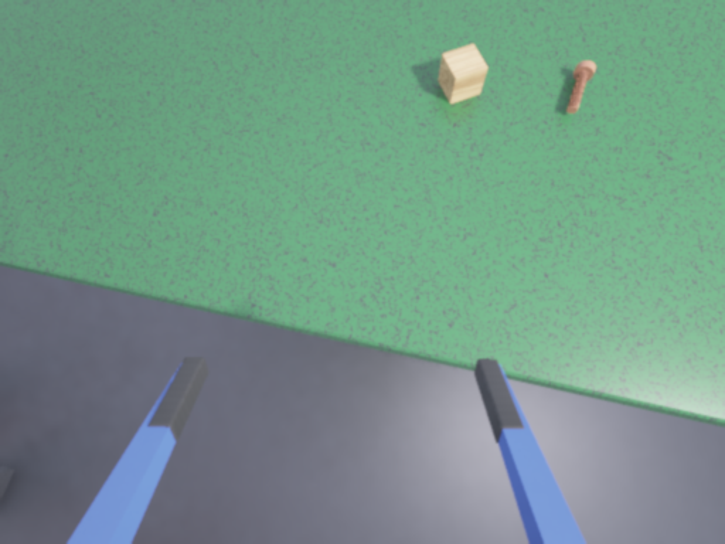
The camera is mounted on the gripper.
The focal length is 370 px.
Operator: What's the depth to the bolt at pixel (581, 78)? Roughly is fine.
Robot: approx. 12 in
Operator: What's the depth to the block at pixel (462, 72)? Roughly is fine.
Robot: approx. 12 in
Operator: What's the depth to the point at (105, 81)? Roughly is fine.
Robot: approx. 14 in
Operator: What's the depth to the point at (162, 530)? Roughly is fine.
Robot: approx. 42 in
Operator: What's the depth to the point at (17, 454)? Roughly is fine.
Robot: approx. 45 in
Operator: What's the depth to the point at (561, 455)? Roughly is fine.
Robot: approx. 42 in
